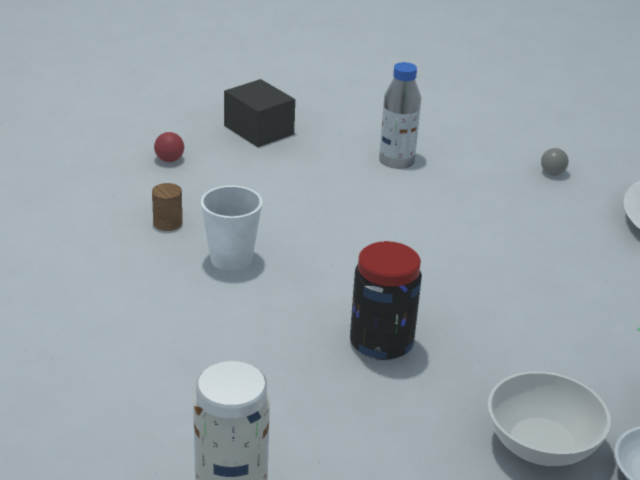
lens-to-cylinder @ <167, 206> distance - 1.34 m.
the cup @ <231, 231> range from camera - 1.26 m.
the ball @ <554, 161> z-depth - 1.49 m.
the point at <50, 434> vs the point at <181, 148> nearer camera - The point at <50, 434>.
viewer distance to the jar @ <385, 300> - 1.13 m.
